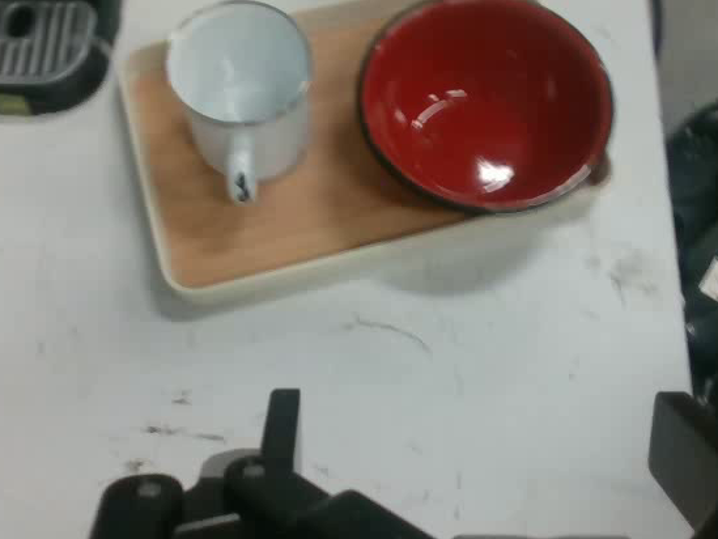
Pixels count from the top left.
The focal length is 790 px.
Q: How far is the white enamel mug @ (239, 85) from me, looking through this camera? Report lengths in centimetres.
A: 48.3 centimetres
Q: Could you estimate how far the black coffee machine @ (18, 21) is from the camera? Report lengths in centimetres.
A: 53.3 centimetres
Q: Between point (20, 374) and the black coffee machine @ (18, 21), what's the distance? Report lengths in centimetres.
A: 24.0 centimetres
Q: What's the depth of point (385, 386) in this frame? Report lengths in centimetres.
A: 47.8 centimetres
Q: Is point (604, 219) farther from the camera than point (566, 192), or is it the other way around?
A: Point (604, 219)
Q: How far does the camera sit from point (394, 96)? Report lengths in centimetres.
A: 49.7 centimetres
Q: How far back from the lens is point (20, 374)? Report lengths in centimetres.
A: 47.2 centimetres
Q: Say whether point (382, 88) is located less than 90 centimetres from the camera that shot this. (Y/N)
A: Y
